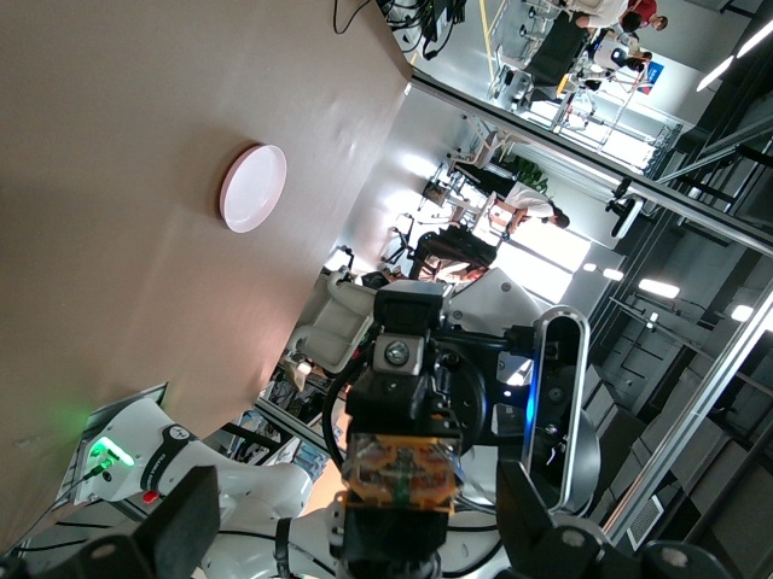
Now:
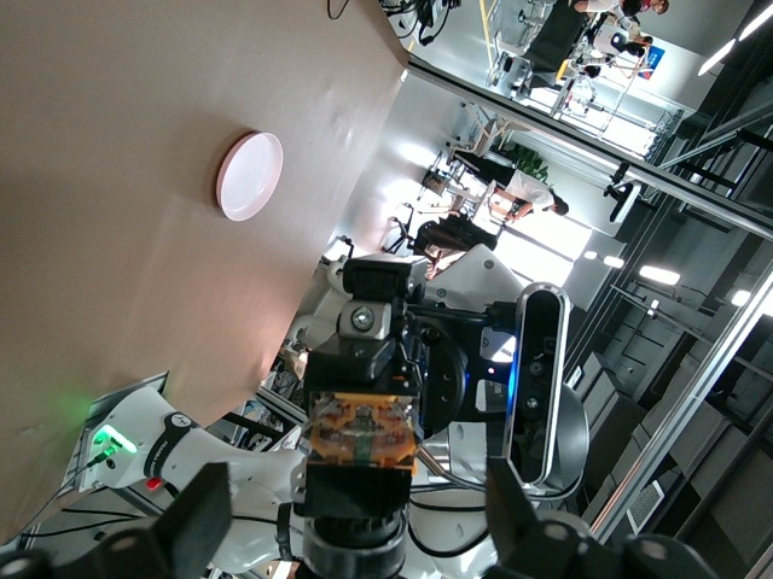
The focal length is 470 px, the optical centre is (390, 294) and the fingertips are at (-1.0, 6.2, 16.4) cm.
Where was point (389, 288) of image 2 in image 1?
[421, 321]
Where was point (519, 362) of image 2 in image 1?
[539, 388]
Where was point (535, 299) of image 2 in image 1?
[555, 325]
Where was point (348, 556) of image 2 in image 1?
out of view
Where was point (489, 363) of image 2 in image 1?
[505, 386]
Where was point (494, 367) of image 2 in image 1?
[510, 390]
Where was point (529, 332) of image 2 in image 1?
[549, 357]
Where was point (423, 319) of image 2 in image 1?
[444, 344]
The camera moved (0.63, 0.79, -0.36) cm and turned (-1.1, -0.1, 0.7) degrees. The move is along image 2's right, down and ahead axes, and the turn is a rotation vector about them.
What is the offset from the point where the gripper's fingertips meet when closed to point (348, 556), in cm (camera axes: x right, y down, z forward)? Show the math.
Same point in image 1: out of view, so can't triangulate
Depth ≈ 17.1 cm
Right of the camera = (x − centre x) × depth ÷ focal length = (348 − 390) × 17.1 ÷ 470 = -1.5 cm
Down from the camera = (y − centre y) × depth ÷ focal length = (556 − 294) × 17.1 ÷ 470 = 9.5 cm
From the fingertips = (right, down, depth) − fingertips = (-1.5, 9.5, 17.1) − (-1.0, 6.2, 16.4) = (-0.5, 3.3, 0.7) cm
Between the fingers? no
